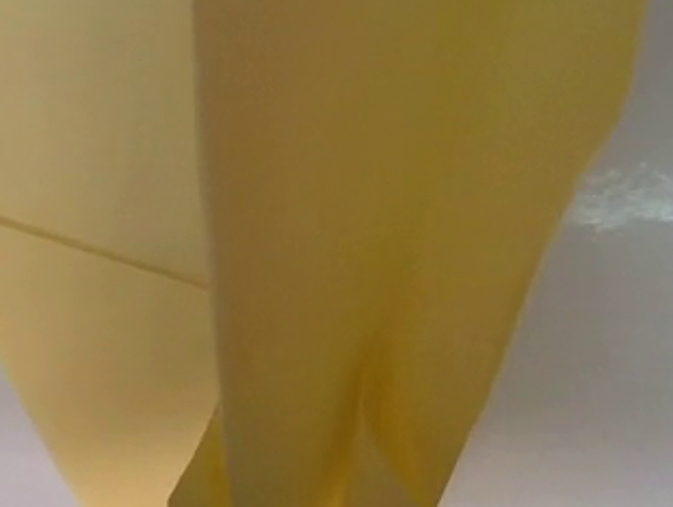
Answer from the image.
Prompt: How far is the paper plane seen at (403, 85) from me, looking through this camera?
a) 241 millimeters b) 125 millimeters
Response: b

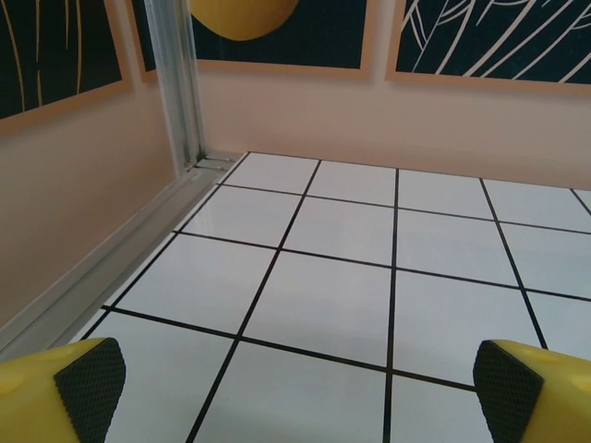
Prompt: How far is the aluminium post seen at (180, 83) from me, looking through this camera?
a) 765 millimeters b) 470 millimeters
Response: b

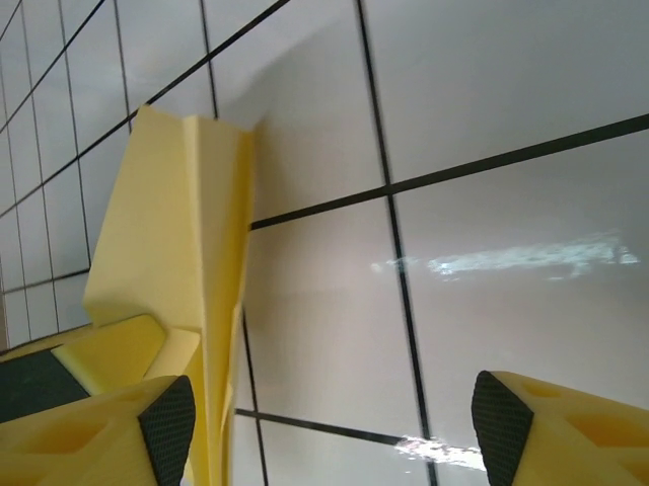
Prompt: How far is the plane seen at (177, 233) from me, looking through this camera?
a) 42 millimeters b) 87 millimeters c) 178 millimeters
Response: c

